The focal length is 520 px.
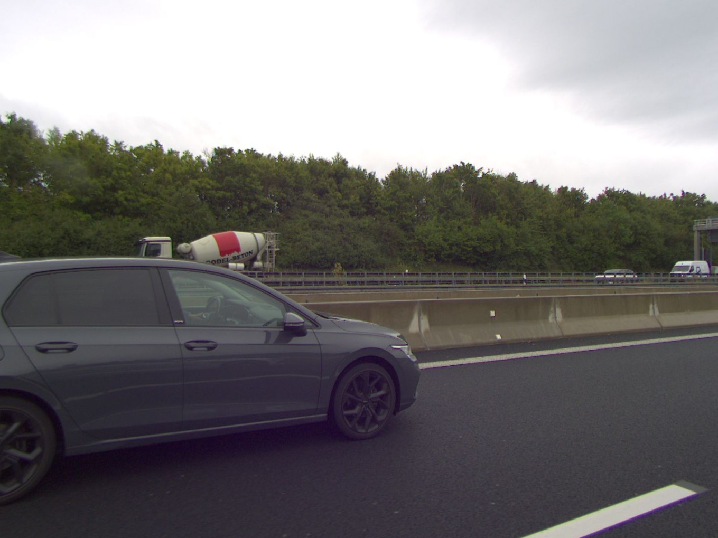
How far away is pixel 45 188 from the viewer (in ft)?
134

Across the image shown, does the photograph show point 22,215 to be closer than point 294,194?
Yes

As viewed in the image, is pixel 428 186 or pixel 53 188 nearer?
pixel 53 188

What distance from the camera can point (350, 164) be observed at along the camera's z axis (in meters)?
60.2

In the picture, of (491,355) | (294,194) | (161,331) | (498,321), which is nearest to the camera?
(161,331)

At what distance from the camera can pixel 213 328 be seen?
3.78m

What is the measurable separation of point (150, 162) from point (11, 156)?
1281 centimetres

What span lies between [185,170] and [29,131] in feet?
42.5

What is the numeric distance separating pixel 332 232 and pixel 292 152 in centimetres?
1071

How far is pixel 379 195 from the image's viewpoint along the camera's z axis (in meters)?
60.0

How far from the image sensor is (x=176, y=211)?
144ft

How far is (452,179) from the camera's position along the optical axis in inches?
2428

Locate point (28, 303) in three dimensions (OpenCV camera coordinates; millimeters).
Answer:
(-2797, 286, 4233)

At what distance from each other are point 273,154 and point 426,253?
20.8 metres

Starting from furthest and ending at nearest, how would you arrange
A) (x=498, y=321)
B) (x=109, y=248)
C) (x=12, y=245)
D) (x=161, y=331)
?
(x=109, y=248) → (x=12, y=245) → (x=498, y=321) → (x=161, y=331)

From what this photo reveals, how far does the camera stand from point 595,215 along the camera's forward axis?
72.9 metres

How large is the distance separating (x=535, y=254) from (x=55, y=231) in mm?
52998

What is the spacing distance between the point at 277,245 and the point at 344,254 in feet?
56.2

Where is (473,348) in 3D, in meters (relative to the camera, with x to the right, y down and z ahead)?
(1.88, 1.25, 8.79)

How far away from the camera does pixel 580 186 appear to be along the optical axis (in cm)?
7893

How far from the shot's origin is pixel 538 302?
1060 cm

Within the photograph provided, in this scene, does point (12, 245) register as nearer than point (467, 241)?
Yes

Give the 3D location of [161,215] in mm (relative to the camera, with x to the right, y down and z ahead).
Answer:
(-16476, -4278, 42436)
